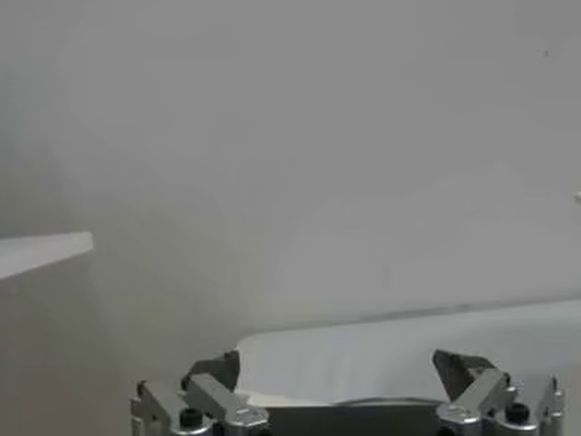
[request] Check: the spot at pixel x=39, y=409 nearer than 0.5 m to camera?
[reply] No
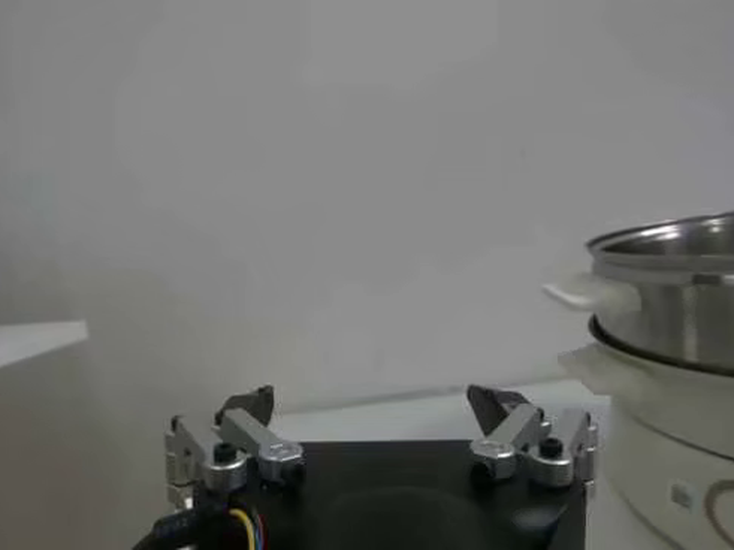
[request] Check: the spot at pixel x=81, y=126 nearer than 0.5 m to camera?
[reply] No
